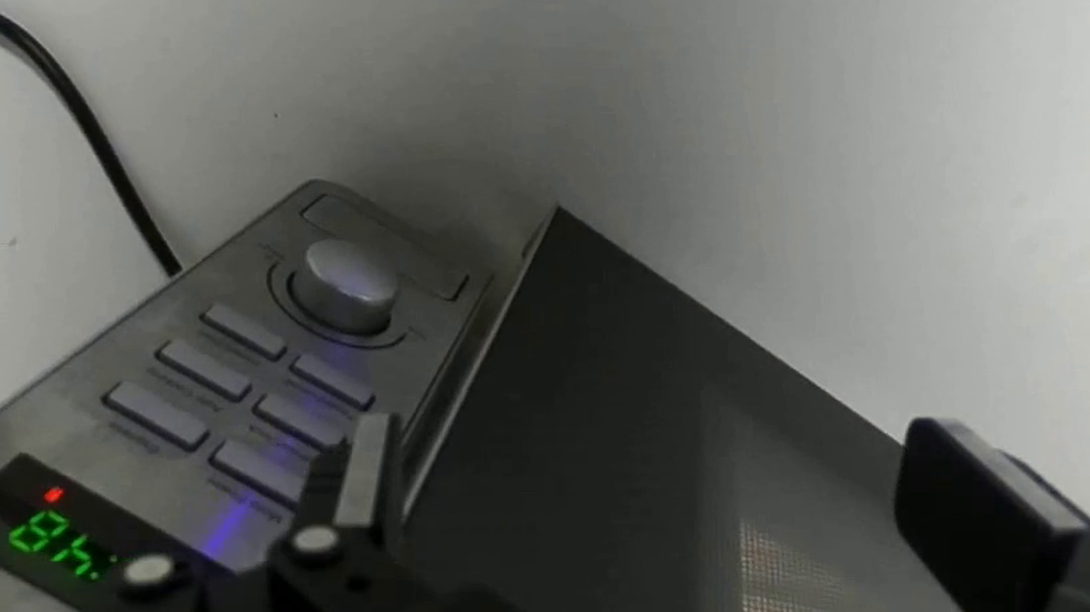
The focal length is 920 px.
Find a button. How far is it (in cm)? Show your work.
Position in the image: (133, 398)
Edge pixels: (113, 390), (200, 439)
Apparent size = √((200 - 113)² + (439 - 390)²) = 100 px
Real size ≈ 2.2 cm
Distance = focal length · real size / apparent size = 920 · 2.2 / 100 = 20.2 cm
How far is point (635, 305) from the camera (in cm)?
32.1
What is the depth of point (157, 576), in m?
0.11
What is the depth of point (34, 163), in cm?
38.8
